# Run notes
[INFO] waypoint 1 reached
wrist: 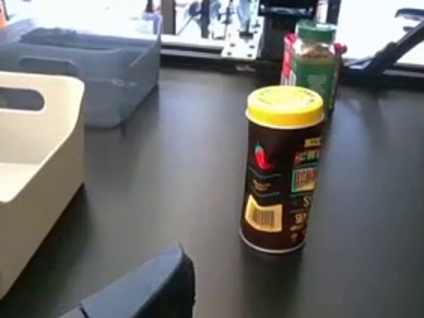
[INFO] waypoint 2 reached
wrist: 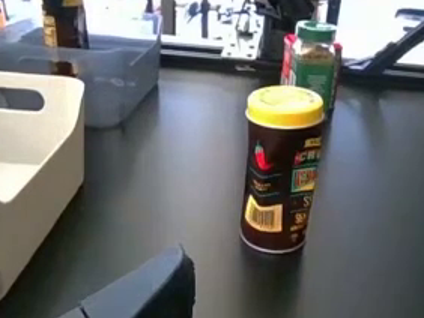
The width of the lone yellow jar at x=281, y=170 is 0.049m.
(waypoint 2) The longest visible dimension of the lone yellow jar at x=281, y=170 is 0.122m.
